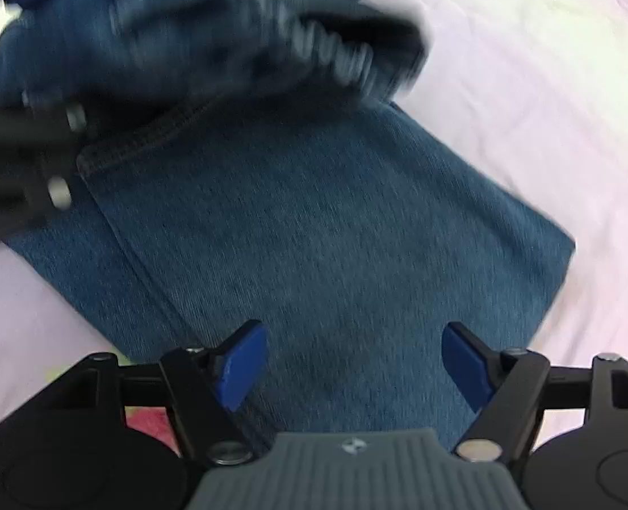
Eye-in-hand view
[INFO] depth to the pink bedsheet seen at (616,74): 32.1 centimetres.
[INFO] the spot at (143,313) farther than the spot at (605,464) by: 15.9 centimetres.
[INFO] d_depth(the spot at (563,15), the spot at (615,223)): 7.5 centimetres.
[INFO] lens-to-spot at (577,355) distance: 23.7 centimetres.
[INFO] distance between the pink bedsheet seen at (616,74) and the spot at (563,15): 8.8 centimetres.
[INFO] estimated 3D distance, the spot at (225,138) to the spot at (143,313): 11.1 centimetres.
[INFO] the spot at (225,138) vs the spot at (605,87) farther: The spot at (605,87).
